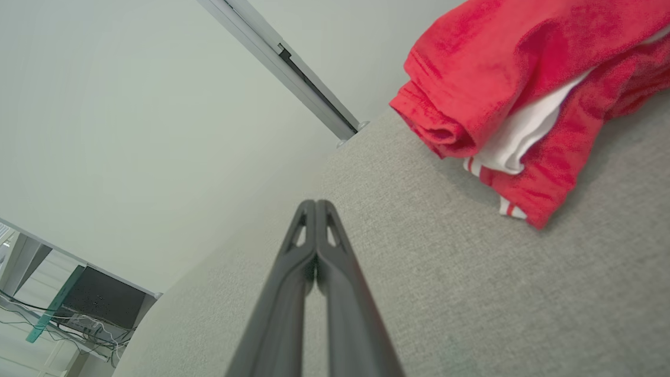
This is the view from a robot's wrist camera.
What distance is pixel column 363, row 222 from the camera at?
Answer: Relative to the camera, pixel column 363, row 222 sits at a depth of 26.9 cm.
Camera-to-pixel column 28, row 26 range?
Answer: In this image, the depth of pixel column 28, row 26 is roughly 55.1 cm.
Say the depth of pixel column 511, row 45.
Answer: Relative to the camera, pixel column 511, row 45 sits at a depth of 15.1 cm.
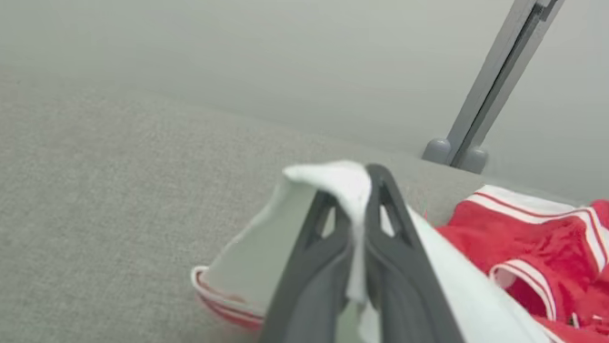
What distance is pixel column 590, row 265 from the camera at?
Answer: Relative to the camera, pixel column 590, row 265 sits at a depth of 29.4 cm.
Camera-to-pixel column 584, row 70 range?
Answer: In this image, the depth of pixel column 584, row 70 is roughly 62.6 cm.
Say the depth of pixel column 534, row 77.
Answer: Relative to the camera, pixel column 534, row 77 sits at a depth of 64.9 cm.
